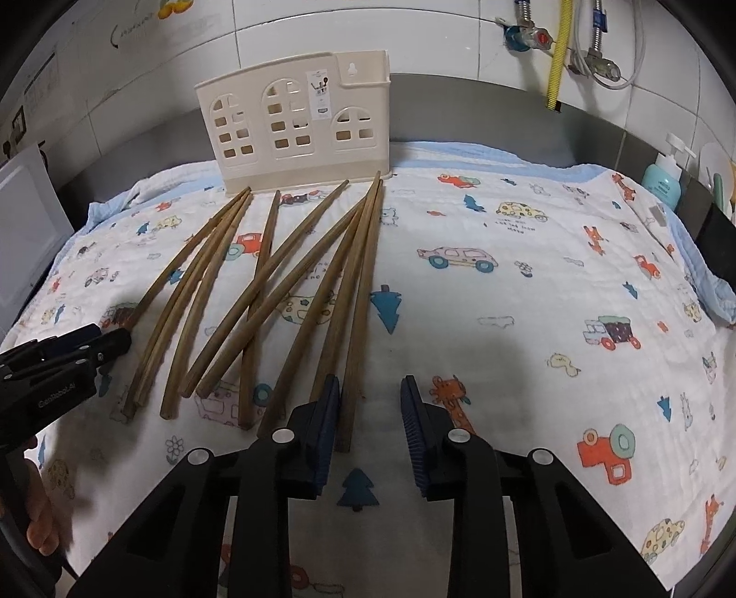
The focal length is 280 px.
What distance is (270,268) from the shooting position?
0.181 m

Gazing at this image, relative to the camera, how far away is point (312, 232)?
0.695ft

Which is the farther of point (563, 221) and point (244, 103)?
point (563, 221)

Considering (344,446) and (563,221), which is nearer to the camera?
(344,446)

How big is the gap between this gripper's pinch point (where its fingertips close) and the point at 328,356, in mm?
26

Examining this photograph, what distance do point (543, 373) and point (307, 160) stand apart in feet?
0.885

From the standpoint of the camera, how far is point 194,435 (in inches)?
4.49

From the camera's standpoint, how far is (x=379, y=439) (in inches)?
4.47

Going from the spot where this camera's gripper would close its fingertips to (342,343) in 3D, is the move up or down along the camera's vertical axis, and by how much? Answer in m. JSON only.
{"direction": "up", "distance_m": 0.021}

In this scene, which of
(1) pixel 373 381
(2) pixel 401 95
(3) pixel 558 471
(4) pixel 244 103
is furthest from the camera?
(2) pixel 401 95

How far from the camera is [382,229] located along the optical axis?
0.210m

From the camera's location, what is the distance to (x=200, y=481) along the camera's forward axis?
5.4cm

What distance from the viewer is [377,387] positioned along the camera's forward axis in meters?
0.129

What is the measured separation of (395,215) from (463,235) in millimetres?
58

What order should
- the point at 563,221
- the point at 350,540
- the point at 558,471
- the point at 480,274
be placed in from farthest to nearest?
1. the point at 563,221
2. the point at 480,274
3. the point at 350,540
4. the point at 558,471

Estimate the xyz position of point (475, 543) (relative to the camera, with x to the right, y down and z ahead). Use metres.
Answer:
(0.022, 0.047, 0.041)

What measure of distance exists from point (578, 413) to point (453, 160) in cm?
31.8

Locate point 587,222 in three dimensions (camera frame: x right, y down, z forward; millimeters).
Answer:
(234, -96, 222)

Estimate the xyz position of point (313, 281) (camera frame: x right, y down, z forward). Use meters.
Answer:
(-0.034, -0.020, 0.176)

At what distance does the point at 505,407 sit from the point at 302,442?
0.094 m

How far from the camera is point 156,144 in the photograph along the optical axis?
287mm

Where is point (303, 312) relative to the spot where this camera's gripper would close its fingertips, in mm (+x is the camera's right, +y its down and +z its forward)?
(-38, -37, 31)

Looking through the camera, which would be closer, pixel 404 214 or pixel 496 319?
pixel 496 319

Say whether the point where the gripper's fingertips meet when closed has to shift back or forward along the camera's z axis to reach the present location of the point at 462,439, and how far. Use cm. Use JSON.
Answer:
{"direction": "back", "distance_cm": 5.6}

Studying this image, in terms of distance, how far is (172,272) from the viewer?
0.649ft

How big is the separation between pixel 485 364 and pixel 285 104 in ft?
0.874

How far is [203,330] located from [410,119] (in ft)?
1.160
